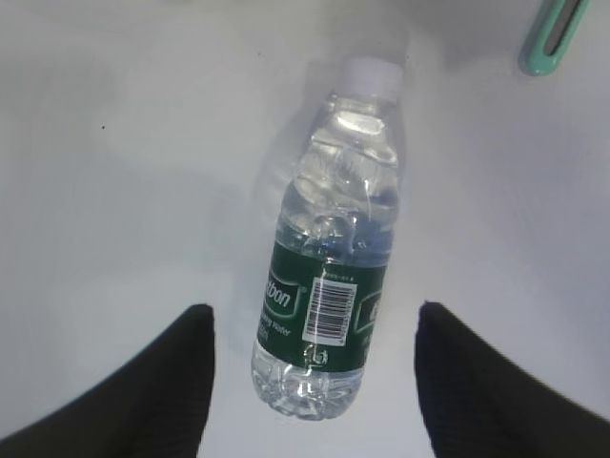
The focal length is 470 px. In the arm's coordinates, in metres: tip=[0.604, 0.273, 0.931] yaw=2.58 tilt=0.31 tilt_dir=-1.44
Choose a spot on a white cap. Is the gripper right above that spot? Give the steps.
White cap: pixel (367, 76)
Spot straight below the gripper: (355, 253)
Offset right in the image ≈ 0.003 m
Offset up in the image ≈ 0.081 m
Image right, in the arm's axes = (cos(yaw), sin(yaw)) = (cos(2.58), sin(2.58)) = (-0.846, 0.533)
Image up, in the arm's axes = (-sin(yaw), cos(yaw)) = (-0.533, -0.846)
Move = offset right * image right + offset up * image up = 0.003 * (-0.846, 0.533) + 0.081 * (-0.533, -0.846) = (-0.046, -0.067) m
Goal = tip + move = (0.604, 0.273) + (-0.046, -0.067) = (0.558, 0.206) m
Length of the move = sqrt((-0.046)^2 + (-0.067)^2) = 0.081 m
Lined up (within 0.02 m)? 0.081 >= 0.02, so no
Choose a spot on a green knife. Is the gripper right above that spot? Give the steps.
Green knife: pixel (562, 14)
Spot straight below the gripper: (355, 253)
Offset right in the image ≈ 0.096 m
Offset up in the image ≈ 0.115 m
Image right, in the arm's axes = (cos(yaw), sin(yaw)) = (cos(2.58), sin(2.58)) = (-0.846, 0.533)
Image up, in the arm's axes = (-sin(yaw), cos(yaw)) = (-0.533, -0.846)
Move = offset right * image right + offset up * image up = 0.096 * (-0.846, 0.533) + 0.115 * (-0.533, -0.846) = (-0.143, -0.046) m
Goal = tip + move = (0.604, 0.273) + (-0.143, -0.046) = (0.461, 0.227) m
Length of the move = sqrt((-0.143)^2 + (-0.046)^2) = 0.150 m
Lined up (within 0.02 m)? 0.150 >= 0.02, so no
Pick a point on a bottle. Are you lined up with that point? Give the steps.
Bottle: pixel (339, 204)
Spot straight below the gripper: (355, 253)
Offset right in the image ≈ -0.007 m
Offset up in the image ≈ 0.023 m
Image right, in the arm's axes = (cos(yaw), sin(yaw)) = (cos(2.58), sin(2.58)) = (-0.846, 0.533)
Image up, in the arm's axes = (-sin(yaw), cos(yaw)) = (-0.533, -0.846)
Move = offset right * image right + offset up * image up = -0.007 * (-0.846, 0.533) + 0.023 * (-0.533, -0.846) = (-0.006, -0.023) m
Goal = tip + move = (0.604, 0.273) + (-0.006, -0.023) = (0.598, 0.250) m
Length of the move = sqrt((-0.006)^2 + (-0.023)^2) = 0.024 m
Lined up (within 0.02 m)? 0.024 >= 0.02, so no
